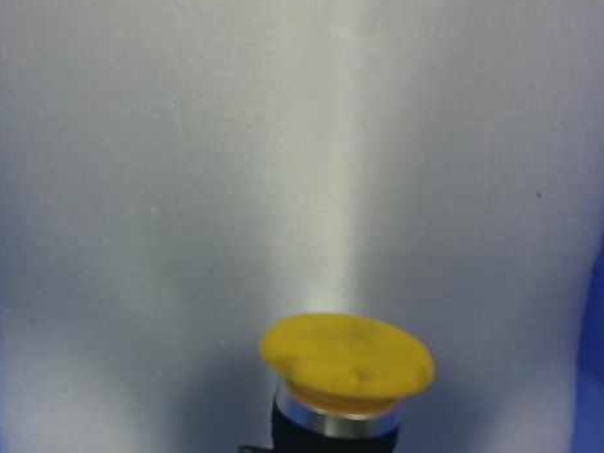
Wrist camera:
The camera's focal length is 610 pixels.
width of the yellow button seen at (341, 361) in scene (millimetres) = 40
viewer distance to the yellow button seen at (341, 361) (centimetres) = 14
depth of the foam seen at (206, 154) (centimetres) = 16
